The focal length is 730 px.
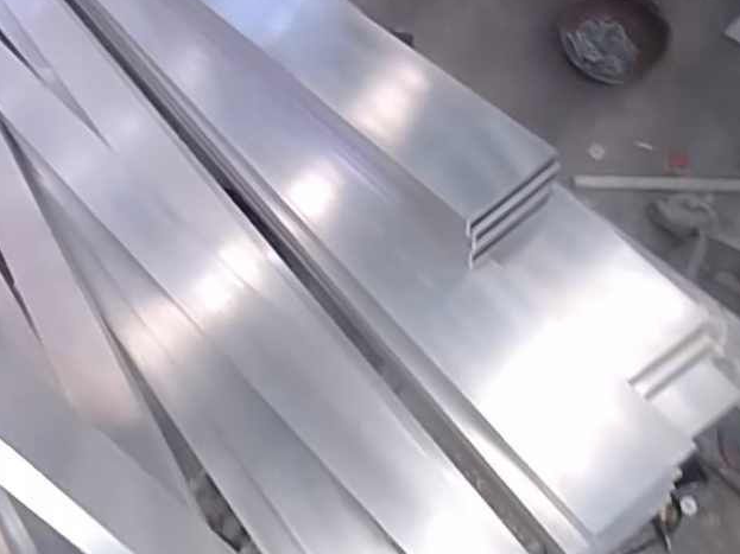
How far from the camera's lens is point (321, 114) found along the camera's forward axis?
2.257ft

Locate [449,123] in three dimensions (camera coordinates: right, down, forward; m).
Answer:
(0.067, -0.131, 0.632)

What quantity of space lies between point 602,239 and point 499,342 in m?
0.129

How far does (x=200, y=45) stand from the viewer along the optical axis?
2.541 feet

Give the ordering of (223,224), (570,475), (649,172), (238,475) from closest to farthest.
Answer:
(570,475)
(238,475)
(223,224)
(649,172)

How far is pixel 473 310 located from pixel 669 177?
84.5 cm

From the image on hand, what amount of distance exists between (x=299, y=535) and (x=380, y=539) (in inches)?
3.08

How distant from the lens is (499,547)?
22.04 inches

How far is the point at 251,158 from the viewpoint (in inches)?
28.77

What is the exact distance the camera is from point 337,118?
675 millimetres

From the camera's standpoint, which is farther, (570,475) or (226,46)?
(226,46)

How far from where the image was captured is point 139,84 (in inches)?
33.51

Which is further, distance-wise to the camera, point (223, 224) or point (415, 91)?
point (223, 224)

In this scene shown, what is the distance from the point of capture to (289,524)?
63.0 cm

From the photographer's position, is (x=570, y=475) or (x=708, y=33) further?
(x=708, y=33)

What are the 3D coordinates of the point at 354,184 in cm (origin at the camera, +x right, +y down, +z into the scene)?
(-1.5, -8.6, 67.7)

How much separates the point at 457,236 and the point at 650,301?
0.161 meters

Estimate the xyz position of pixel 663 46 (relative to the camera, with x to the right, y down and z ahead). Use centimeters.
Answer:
(51.3, -40.8, 133.4)

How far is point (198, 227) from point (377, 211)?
0.204 metres

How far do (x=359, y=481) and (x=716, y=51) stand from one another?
1.168m

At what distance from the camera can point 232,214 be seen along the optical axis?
0.745 m

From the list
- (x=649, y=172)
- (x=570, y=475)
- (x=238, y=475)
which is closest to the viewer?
(x=570, y=475)

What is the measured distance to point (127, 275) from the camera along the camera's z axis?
0.763 meters
